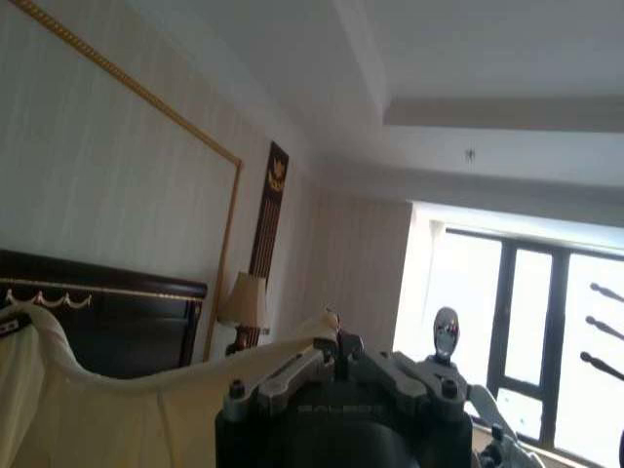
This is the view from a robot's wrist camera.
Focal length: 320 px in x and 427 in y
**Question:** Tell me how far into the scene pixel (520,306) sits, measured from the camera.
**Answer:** 4.104 m

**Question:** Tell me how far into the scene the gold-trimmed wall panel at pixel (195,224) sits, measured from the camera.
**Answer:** 2.306 m

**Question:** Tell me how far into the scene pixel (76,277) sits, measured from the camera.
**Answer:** 1.582 m

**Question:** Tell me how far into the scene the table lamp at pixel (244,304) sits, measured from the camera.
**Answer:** 2.476 m

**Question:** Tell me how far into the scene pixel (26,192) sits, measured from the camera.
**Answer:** 1.409 m

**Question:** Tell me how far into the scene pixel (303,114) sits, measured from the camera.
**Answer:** 2.982 m

